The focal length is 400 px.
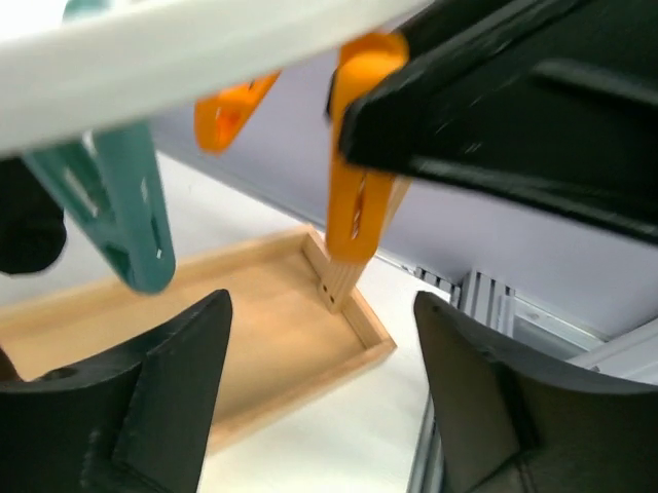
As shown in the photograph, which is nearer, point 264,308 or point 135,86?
point 135,86

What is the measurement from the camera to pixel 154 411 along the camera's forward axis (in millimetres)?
83

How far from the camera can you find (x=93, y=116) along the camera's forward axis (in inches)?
2.66

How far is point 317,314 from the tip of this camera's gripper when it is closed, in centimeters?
44.5

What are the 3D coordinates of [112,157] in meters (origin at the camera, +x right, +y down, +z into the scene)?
(-0.046, -0.020, 0.084)

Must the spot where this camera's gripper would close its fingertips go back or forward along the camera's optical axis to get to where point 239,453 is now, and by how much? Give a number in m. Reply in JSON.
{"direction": "forward", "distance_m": 0.298}

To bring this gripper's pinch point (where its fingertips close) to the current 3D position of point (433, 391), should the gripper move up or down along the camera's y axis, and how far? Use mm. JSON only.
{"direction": "down", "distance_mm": 26}

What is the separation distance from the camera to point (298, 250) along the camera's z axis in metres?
0.651

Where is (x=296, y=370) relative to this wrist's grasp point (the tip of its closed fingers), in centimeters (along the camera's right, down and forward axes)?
(-4.2, 13.8, 37.5)

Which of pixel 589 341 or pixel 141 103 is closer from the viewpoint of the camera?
pixel 141 103

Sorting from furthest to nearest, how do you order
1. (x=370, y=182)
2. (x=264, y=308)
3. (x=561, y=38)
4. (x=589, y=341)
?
(x=589, y=341) → (x=264, y=308) → (x=370, y=182) → (x=561, y=38)

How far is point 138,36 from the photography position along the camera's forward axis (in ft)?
0.208

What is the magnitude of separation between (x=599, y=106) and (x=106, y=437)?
10.3cm

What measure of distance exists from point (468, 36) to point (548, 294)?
764 mm

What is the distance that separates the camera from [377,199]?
0.097 m

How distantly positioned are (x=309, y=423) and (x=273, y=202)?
40.1 cm

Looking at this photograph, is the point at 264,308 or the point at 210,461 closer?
the point at 210,461

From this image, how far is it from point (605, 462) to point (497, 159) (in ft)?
0.173

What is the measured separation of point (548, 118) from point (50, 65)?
0.084 metres

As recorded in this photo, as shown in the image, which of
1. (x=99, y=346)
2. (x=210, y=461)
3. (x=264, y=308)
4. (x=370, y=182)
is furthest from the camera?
(x=264, y=308)

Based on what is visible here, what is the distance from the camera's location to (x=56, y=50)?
60 millimetres

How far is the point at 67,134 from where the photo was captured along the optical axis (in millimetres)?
68

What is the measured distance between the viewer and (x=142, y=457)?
0.078 m

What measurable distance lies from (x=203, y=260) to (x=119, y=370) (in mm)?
489

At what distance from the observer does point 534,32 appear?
0.217ft

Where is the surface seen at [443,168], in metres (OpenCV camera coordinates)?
(0.022, -0.016, 0.079)

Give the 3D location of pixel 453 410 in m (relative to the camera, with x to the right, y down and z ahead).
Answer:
(0.033, 0.043, 0.106)
